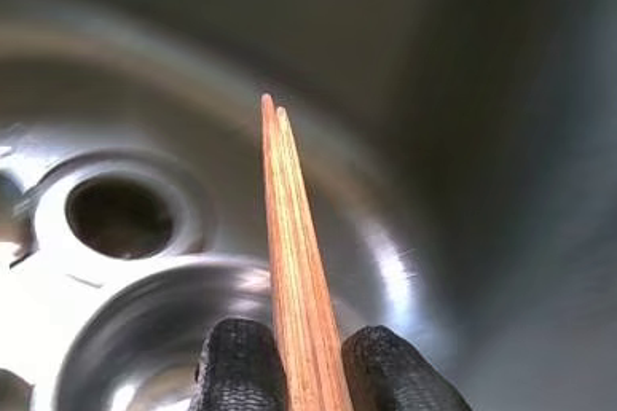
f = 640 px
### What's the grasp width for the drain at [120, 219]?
approx. 67 millimetres

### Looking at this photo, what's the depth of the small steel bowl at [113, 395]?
approx. 294 millimetres

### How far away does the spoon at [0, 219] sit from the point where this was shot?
approx. 363 millimetres

